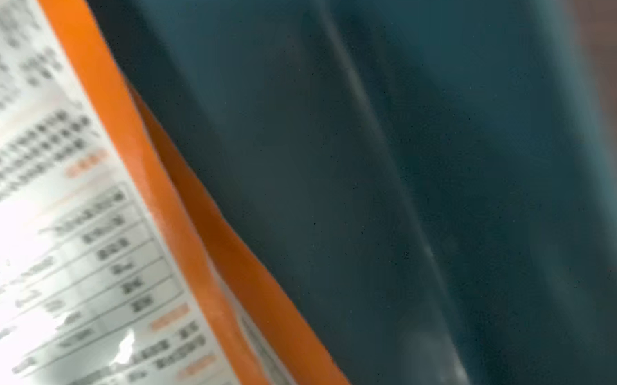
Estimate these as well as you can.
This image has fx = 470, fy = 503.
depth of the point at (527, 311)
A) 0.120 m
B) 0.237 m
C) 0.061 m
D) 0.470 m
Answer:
A
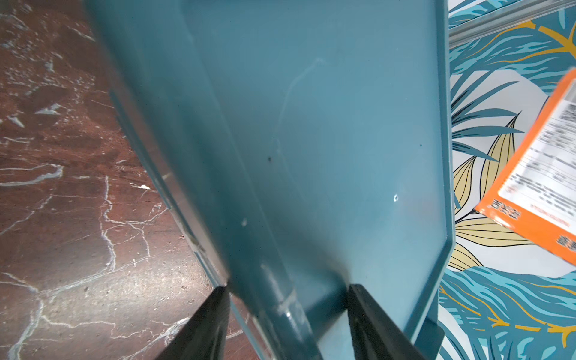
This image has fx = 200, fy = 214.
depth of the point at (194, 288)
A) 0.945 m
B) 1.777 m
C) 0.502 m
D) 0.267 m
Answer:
D
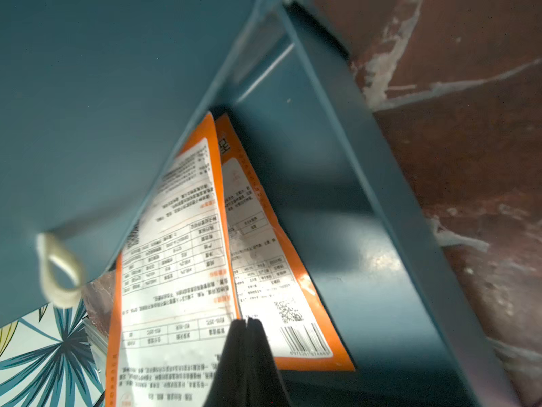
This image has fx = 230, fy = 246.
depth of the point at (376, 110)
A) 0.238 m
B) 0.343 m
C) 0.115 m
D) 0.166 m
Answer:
C
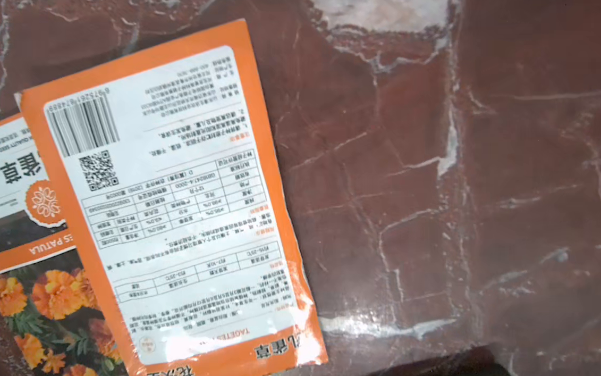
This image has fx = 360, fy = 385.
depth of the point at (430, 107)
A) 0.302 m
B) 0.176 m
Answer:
B
